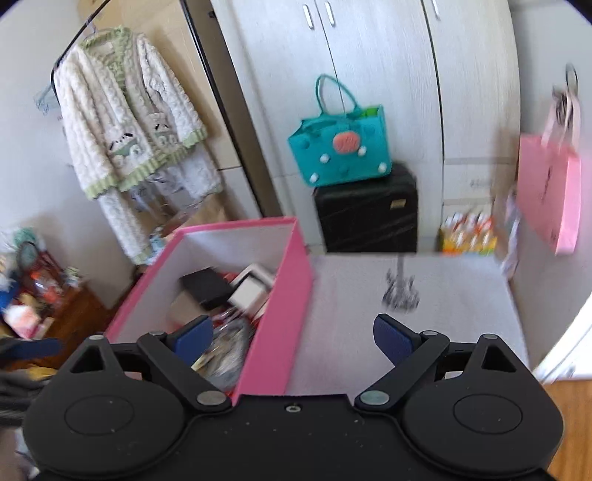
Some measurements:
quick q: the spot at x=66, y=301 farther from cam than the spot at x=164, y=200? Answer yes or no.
no
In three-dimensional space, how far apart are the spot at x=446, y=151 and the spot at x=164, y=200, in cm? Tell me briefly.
Close to 154.4 centimeters.
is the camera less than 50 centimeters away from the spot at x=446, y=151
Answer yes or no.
no
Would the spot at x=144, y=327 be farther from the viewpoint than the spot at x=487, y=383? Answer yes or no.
yes
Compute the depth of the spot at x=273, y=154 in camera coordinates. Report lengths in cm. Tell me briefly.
About 107.0 centimeters.
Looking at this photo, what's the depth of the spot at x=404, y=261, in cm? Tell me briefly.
Approximately 40.5 centimeters.
